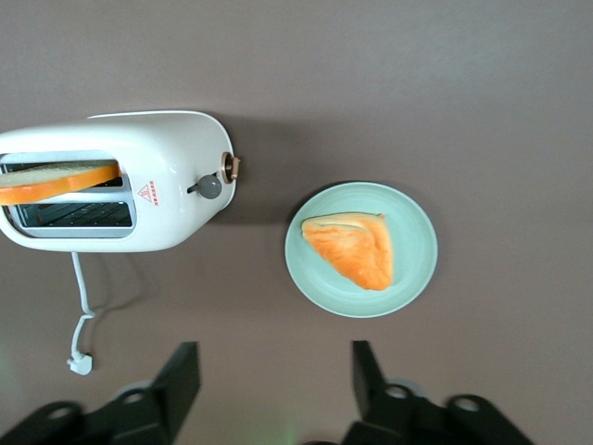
the brass-coloured knob at (230, 167) compared to the spot at pixel (502, 378), nearer - The brass-coloured knob at (230, 167)
the plate at (412, 233) distance from lens - 18.6in
depth diff the spot at pixel (298, 221) - the toaster button at (210, 185) - 5.1in
the spot at pixel (344, 368) z-depth - 22.7in
